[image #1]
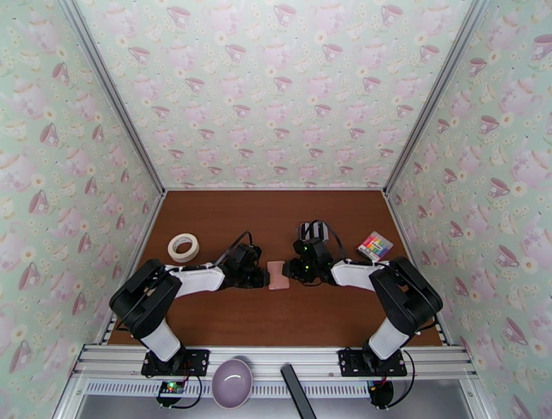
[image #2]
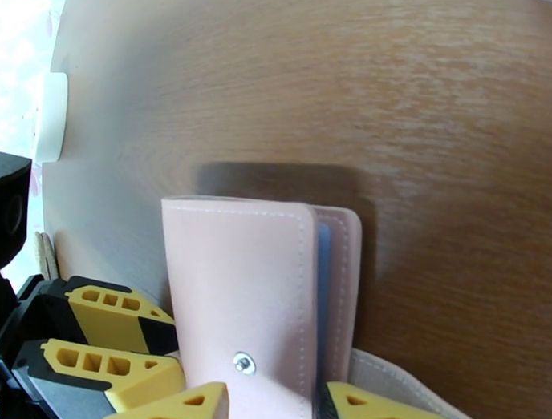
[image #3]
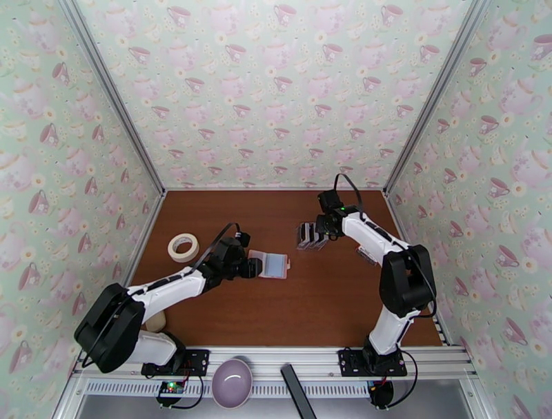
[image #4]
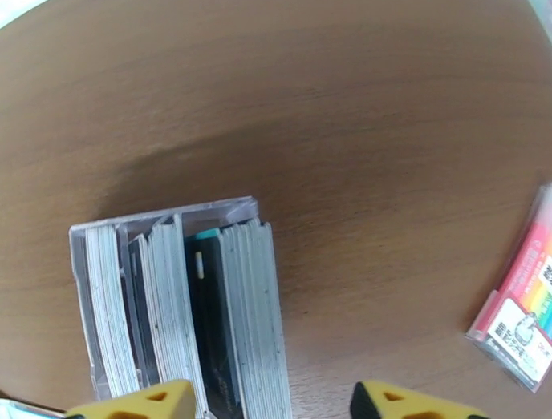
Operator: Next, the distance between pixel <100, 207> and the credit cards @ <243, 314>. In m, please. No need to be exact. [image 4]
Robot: 0.14 metres.
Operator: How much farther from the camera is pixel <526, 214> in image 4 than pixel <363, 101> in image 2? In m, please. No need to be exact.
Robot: 0.12 metres.
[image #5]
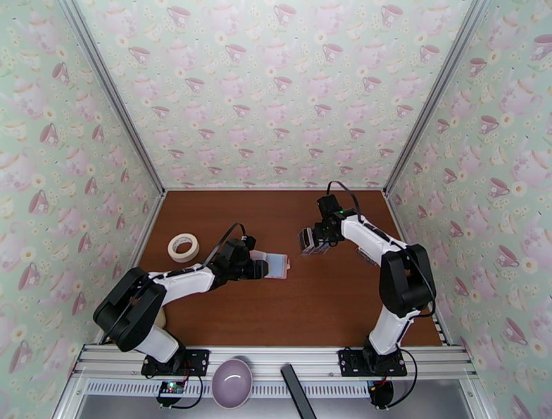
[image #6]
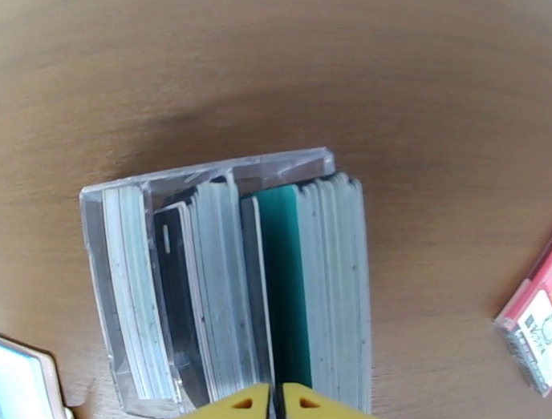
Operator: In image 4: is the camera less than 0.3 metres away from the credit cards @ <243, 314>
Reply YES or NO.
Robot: YES.
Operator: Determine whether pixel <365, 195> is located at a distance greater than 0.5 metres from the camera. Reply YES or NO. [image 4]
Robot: NO.
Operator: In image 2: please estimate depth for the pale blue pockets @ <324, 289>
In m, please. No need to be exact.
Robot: 0.09 metres.
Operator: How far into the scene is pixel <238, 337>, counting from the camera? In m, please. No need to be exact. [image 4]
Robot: 0.12 metres.
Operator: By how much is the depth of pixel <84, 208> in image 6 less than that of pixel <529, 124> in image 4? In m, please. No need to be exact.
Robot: 0.09 metres.
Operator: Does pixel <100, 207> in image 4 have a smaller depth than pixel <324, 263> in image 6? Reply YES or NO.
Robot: NO.
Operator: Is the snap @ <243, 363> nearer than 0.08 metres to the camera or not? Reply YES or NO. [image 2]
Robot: NO.
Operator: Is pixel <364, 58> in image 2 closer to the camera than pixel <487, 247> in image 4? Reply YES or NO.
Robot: YES.
